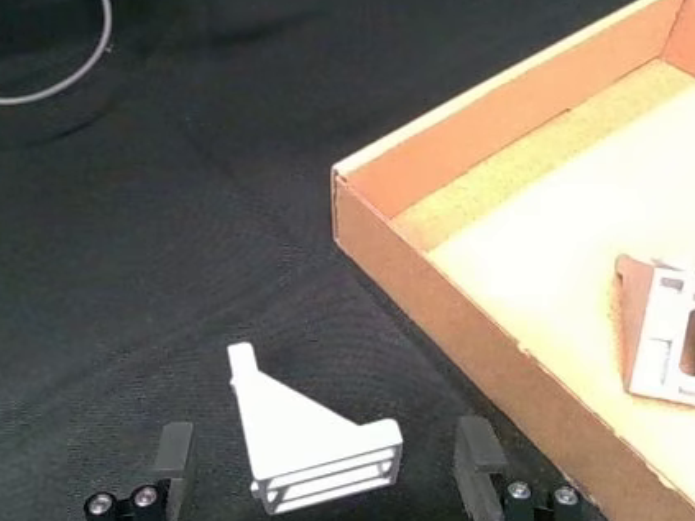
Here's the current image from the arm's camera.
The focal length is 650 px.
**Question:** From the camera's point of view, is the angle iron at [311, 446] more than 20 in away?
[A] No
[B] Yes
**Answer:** A

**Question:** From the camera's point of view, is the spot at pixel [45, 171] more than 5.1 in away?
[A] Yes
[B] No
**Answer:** A

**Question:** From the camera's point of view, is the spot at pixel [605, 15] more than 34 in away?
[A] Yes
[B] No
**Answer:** B

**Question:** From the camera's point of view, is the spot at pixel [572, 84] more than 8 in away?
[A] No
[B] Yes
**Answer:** B

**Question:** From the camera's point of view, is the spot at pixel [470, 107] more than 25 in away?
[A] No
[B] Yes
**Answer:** A

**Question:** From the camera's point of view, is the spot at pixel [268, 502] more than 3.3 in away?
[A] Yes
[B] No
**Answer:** A

